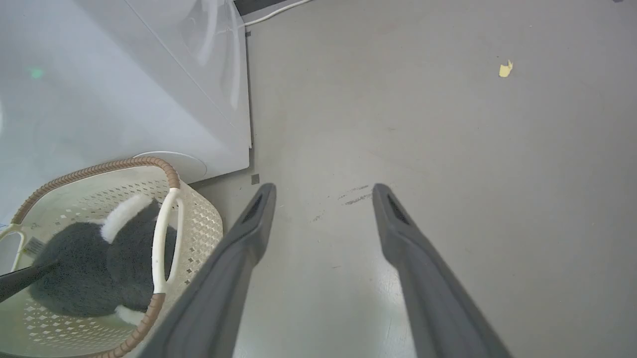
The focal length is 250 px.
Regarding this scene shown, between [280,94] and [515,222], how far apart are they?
477mm

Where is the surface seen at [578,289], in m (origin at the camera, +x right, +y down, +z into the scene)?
(0.328, 0.144, 0.285)

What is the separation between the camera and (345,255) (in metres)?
0.364

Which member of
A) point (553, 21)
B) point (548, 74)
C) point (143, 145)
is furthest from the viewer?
point (553, 21)

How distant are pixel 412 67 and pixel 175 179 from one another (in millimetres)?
468

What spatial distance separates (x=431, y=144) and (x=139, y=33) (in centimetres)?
41.7

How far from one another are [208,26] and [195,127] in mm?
223

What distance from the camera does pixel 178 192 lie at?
29.0 centimetres

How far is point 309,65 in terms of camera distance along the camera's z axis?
0.550m

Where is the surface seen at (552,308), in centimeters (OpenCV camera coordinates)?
(29.2, 16.5, 28.4)

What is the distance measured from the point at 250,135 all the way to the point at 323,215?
0.236 meters

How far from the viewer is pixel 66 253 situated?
0.310 meters

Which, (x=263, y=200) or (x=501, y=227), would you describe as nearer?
(x=263, y=200)

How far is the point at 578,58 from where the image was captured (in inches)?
16.37

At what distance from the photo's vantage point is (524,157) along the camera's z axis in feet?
1.209

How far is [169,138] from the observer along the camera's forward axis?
0.324 metres

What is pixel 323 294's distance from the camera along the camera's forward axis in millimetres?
348

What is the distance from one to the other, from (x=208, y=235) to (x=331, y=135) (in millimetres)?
268

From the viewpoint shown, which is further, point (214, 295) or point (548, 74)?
point (548, 74)

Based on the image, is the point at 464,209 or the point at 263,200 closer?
the point at 263,200

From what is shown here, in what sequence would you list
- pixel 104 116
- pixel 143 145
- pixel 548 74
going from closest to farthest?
pixel 104 116, pixel 143 145, pixel 548 74

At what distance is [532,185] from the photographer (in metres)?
0.349

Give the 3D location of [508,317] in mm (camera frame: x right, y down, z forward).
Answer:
(239, 178, 290)
